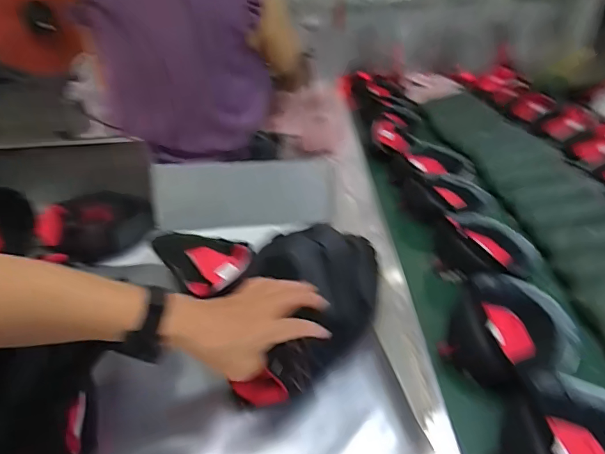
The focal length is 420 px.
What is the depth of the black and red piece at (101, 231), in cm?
82.8
